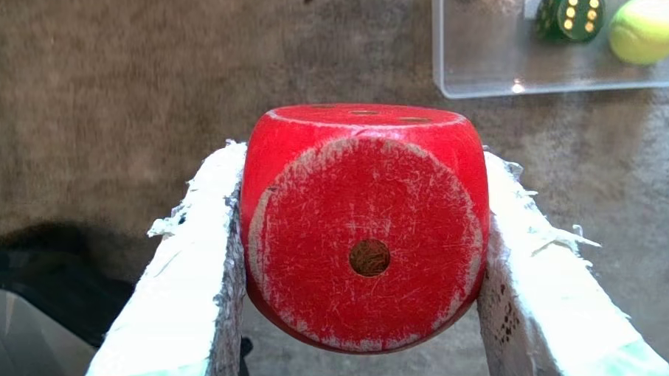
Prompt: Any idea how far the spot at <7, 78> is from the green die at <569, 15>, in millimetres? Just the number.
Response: 614

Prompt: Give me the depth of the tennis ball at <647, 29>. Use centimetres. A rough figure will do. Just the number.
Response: 48

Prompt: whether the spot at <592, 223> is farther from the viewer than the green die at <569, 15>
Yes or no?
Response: yes

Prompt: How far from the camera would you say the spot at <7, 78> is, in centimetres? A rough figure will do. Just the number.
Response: 53

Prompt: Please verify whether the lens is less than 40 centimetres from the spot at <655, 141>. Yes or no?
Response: no

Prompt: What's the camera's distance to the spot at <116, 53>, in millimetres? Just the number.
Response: 529

